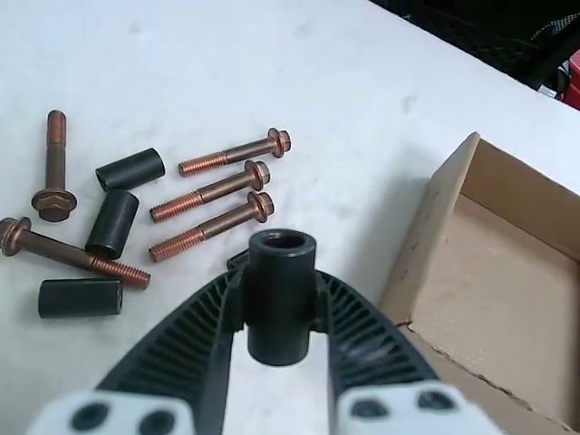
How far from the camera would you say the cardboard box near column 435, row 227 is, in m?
About 0.243 metres.
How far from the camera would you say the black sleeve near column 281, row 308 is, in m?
About 0.122 metres.
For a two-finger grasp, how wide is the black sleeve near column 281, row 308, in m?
About 0.023 metres.
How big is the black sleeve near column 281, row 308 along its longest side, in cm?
About 4.3 centimetres.
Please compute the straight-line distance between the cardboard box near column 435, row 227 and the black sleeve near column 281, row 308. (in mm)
About 151 millimetres.
